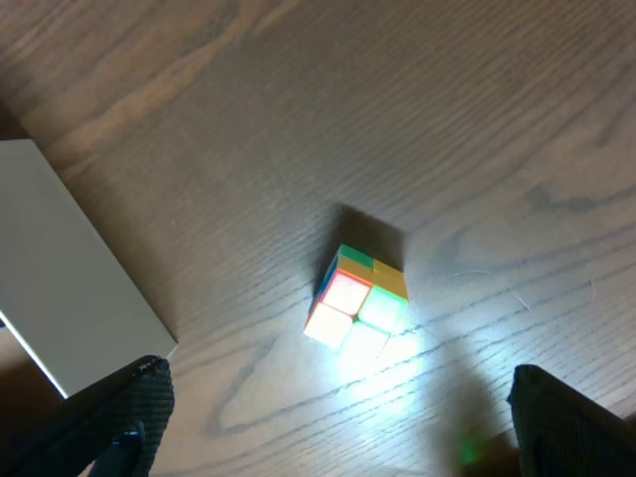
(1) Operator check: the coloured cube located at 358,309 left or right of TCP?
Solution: Right.
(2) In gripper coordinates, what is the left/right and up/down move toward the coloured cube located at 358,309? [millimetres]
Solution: Right 11 millimeters; down 79 millimeters.
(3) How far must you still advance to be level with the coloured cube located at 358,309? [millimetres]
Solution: Around 150 millimeters.
